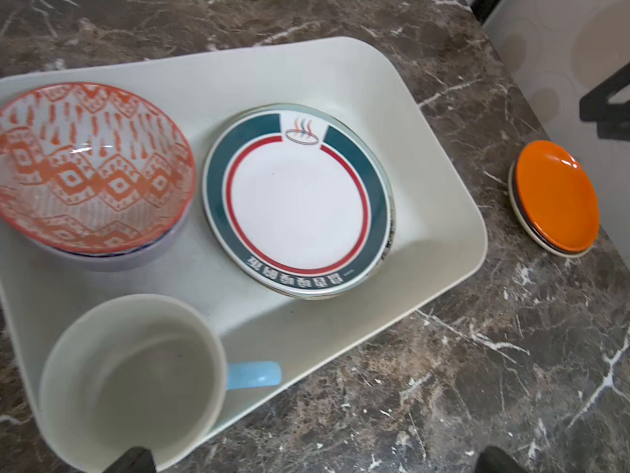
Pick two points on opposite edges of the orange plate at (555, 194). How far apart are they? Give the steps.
Physical size ≈ 15.2 cm
Edge pixels: (536, 141), (578, 251)
Apparent size = √((578 - 536)² + (251 - 141)²) = 118 px
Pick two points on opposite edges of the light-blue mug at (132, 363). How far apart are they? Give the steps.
Physical size ≈ 8.3 cm
Edge pixels: (91, 309), (195, 446)
Apparent size = √((195 - 91)² + (446 - 309)²) = 172 px
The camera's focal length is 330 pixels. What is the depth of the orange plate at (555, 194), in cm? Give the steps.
Depth = focal length · physical size / apparent size = 330 · 15.2 / 118 = 42.5 cm
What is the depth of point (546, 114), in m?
0.586
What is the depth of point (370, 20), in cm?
47.6
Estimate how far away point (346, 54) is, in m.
0.339
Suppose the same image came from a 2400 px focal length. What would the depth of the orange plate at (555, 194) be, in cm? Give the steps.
Depth = focal length · physical size / apparent size = 2400 · 15.2 / 118 = 309.2 cm
